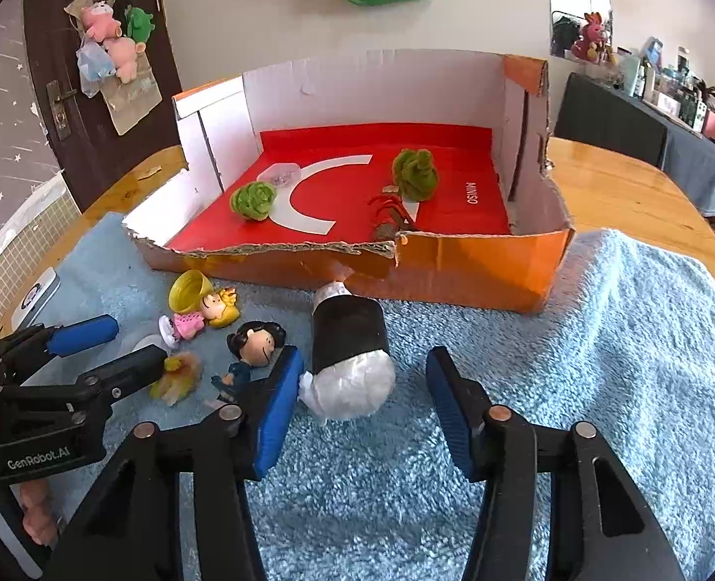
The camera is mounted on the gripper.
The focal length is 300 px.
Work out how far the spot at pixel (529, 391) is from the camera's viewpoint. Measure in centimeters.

about 11 centimeters

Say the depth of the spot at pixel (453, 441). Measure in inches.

about 3 inches

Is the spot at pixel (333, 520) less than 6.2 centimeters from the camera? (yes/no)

no

